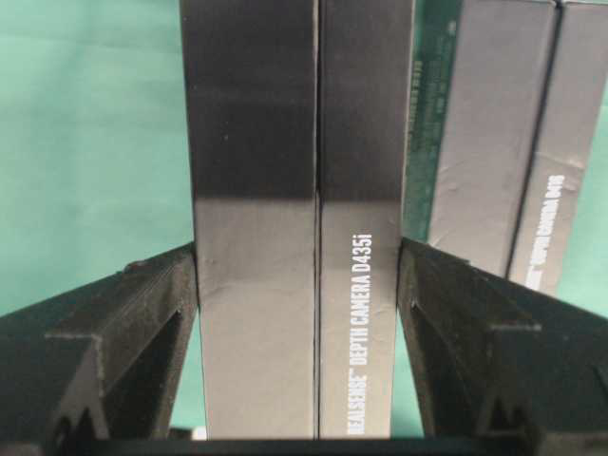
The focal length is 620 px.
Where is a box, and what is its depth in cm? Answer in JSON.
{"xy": [250, 51], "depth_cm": 11.4}
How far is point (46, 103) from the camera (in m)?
0.32
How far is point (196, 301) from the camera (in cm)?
15.3
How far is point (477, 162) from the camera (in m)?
0.23
